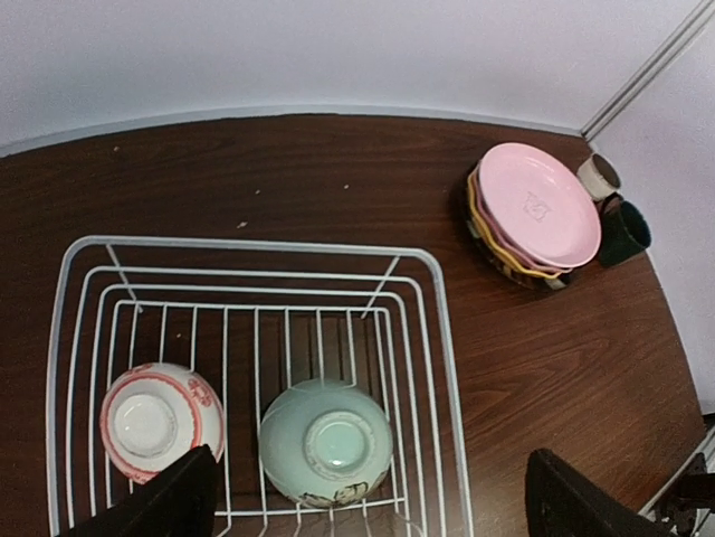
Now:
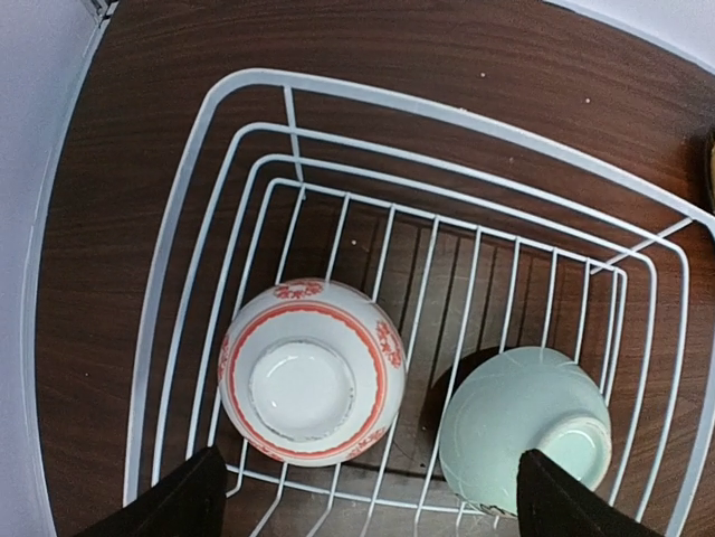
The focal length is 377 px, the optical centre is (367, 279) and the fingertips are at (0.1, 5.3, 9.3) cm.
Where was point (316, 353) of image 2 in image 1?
[148, 400]
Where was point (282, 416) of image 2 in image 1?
[136, 442]
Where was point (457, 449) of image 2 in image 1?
[270, 460]
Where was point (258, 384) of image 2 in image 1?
[119, 424]
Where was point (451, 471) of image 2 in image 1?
[275, 478]
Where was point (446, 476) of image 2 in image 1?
[273, 483]
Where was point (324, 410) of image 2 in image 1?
[161, 434]
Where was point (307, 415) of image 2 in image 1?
[152, 439]
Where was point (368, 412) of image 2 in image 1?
[191, 435]
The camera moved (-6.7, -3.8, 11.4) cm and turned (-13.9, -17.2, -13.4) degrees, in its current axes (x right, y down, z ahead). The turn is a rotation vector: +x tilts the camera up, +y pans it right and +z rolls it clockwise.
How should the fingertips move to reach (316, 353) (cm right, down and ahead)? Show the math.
In image 1: (148, 400)
Lens distortion: too large to triangulate
Depth ≈ 16.3 cm
Right of the camera = (x - centre x) × depth / focal length = (316 - 367) × 16.3 / 377 = -2.2 cm
Down from the camera = (y - centre y) × depth / focal length = (353 - 279) × 16.3 / 377 = 3.2 cm
Offset = (right, down, depth) - fingertips = (-2.2, 3.2, 16.3) - (0.1, 5.3, 9.3) = (-2.3, -2.1, 7.0) cm
Would the fingertips close on that exact spot? no
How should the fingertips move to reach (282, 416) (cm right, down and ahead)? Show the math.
In image 1: (136, 442)
Lens distortion: too large to triangulate
Depth ≈ 15.8 cm
Right of the camera ≈ -3.8 cm
Down from the camera ≈ 6.1 cm
Offset = (right, down, depth) - fingertips = (-3.8, 6.1, 15.8) - (0.1, 5.3, 9.3) = (-3.9, 0.8, 6.5) cm
Would the fingertips close on that exact spot? no
